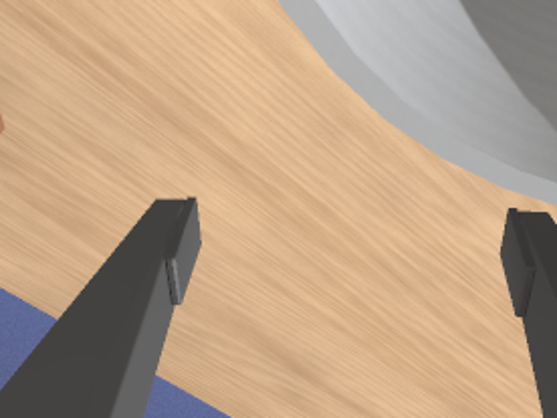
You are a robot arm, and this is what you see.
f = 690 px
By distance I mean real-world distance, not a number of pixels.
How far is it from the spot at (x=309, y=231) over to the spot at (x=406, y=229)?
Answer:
roughly 31 millimeters
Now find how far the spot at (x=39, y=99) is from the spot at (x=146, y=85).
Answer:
roughly 35 millimeters
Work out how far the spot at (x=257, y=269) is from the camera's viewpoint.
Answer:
roughly 241 millimeters
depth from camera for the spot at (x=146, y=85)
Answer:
roughly 189 millimeters
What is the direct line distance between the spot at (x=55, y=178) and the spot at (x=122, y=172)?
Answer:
roughly 25 millimeters
